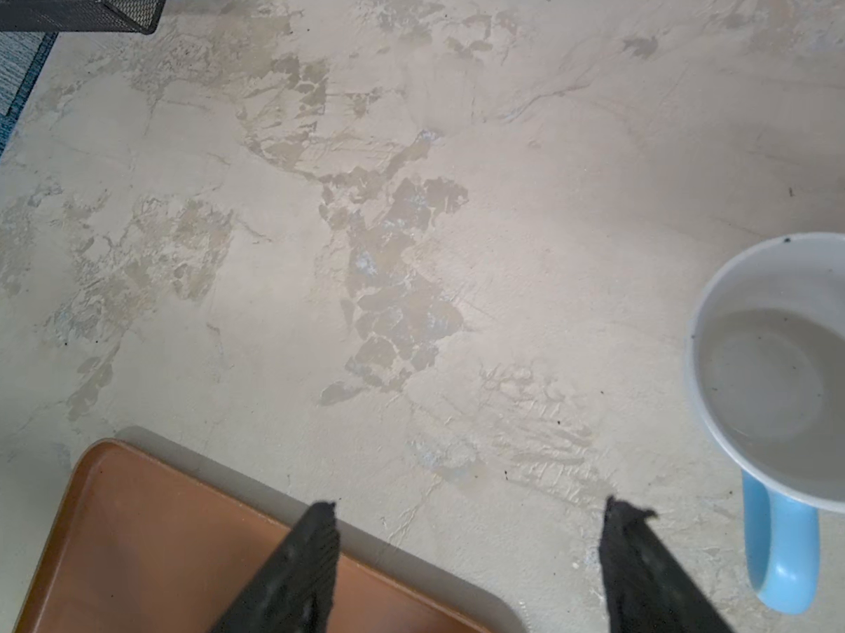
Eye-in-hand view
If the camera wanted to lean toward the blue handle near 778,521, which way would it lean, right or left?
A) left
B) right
B) right
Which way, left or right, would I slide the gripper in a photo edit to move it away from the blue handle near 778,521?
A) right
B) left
B) left
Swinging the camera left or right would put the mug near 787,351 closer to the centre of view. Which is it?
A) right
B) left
A) right
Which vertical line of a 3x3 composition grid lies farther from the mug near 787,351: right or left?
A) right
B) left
B) left
